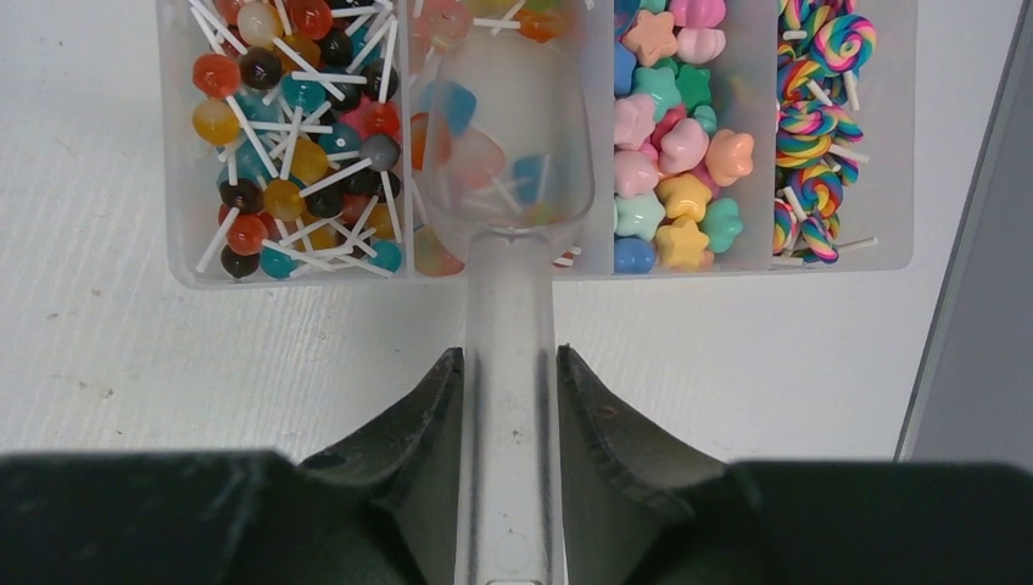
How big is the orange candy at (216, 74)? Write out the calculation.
Physical size ≈ 1.3 cm
Edges: (216, 55), (216, 98)
Apparent size = 98 − 55 = 43 px
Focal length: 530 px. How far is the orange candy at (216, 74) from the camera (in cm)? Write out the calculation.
Distance = focal length × physical size ÷ apparent size = 530 × 1.3 ÷ 43 = 16.0 cm
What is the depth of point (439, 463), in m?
0.083
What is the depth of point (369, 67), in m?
0.194
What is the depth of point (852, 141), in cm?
24.5
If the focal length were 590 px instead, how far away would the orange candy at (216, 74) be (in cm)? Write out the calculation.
Distance = focal length × physical size ÷ apparent size = 590 × 1.3 ÷ 43 = 17.8 cm
